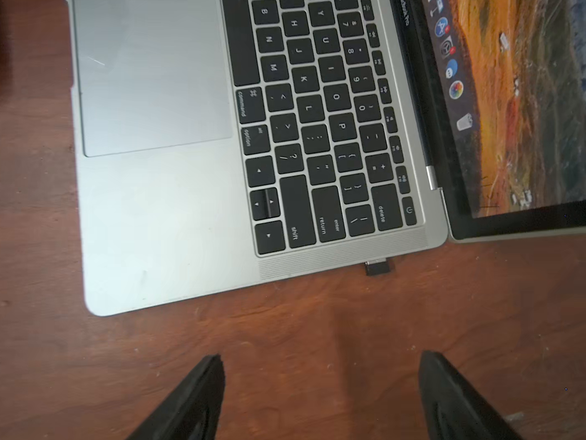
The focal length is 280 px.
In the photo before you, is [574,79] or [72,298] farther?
[72,298]

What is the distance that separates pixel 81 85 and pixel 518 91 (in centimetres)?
24.0

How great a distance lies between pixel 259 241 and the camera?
172 mm

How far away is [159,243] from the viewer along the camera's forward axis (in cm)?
17.2

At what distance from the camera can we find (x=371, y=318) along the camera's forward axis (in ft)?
0.57

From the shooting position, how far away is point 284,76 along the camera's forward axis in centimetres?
17.8

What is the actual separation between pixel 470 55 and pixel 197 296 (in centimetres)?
19.9

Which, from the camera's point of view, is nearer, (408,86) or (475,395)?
(475,395)

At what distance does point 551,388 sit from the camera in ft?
0.57

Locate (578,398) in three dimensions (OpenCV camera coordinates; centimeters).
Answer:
(19.1, 11.1, 17.4)

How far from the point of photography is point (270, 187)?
17.5cm

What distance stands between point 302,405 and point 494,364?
0.413ft

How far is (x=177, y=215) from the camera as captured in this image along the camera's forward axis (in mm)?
173

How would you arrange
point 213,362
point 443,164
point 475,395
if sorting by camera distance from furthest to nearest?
point 443,164 → point 213,362 → point 475,395

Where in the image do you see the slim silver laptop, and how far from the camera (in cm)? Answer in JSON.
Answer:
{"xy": [159, 229], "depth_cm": 17.3}

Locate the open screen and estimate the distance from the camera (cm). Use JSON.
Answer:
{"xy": [582, 91], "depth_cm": 9.6}

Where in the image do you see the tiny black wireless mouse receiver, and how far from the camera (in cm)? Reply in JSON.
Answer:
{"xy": [379, 266], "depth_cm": 17.5}

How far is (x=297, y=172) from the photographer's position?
0.574ft

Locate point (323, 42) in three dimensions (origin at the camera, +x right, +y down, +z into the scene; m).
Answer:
(0.021, -0.110, 0.180)

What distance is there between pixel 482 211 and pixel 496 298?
6.9cm

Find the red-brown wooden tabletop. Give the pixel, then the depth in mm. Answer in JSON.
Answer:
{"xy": [582, 328], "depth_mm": 176}
